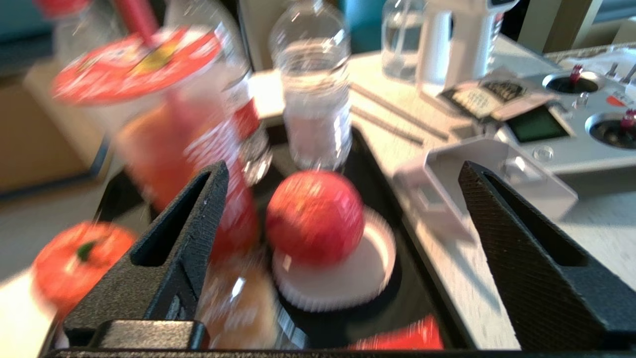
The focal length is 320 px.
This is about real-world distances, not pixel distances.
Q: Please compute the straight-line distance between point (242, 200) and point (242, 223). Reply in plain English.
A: Between point (242, 200) and point (242, 223), the distance is 0.022 m.
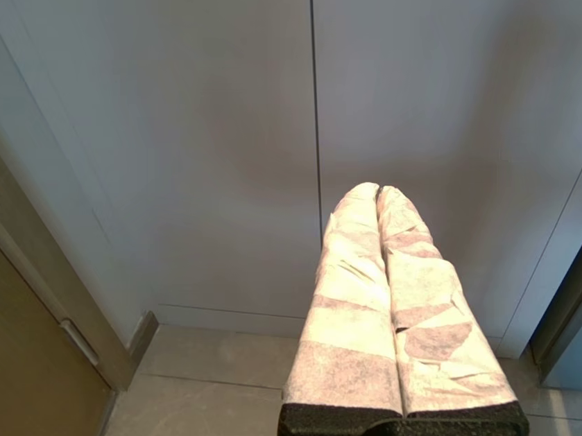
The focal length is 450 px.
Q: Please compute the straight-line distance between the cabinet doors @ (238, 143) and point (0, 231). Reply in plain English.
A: Between the cabinet doors @ (238, 143) and point (0, 231), the distance is 0.402 m.
